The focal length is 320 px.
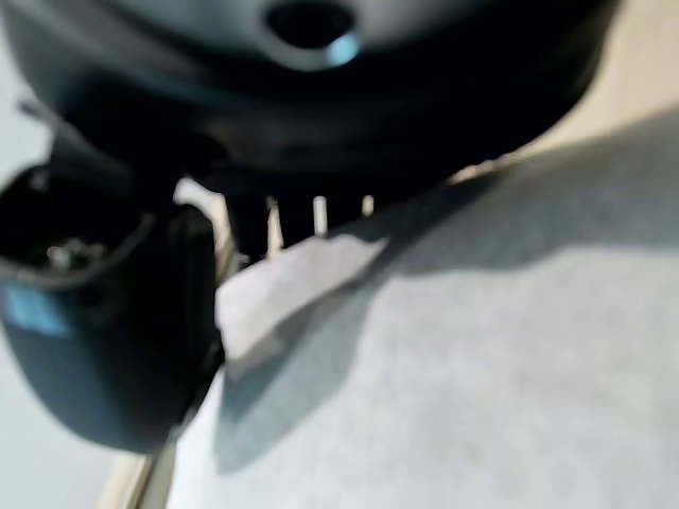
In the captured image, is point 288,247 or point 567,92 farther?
point 288,247

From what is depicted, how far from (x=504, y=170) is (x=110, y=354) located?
9.3cm

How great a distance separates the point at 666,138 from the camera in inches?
2.38

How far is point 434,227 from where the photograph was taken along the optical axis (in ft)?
0.25

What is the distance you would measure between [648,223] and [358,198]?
2.34 inches

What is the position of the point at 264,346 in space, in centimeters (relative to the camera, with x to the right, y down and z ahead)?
(-1.9, 2.1, 8.4)

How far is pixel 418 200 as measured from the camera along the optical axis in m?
0.08

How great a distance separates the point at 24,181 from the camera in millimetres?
61

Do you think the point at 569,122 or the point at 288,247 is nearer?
the point at 288,247

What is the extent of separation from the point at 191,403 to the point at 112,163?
2.29 inches

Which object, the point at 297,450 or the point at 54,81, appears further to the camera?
the point at 297,450

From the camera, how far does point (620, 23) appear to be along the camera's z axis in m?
0.36

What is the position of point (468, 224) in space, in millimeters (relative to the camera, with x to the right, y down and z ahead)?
(29, -9, 71)

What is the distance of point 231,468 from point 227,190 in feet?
0.21

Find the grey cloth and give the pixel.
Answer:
(477,350)

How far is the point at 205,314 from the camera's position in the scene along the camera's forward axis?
0.257 feet

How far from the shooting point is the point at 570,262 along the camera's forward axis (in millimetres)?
59

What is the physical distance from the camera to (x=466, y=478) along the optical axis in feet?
0.16
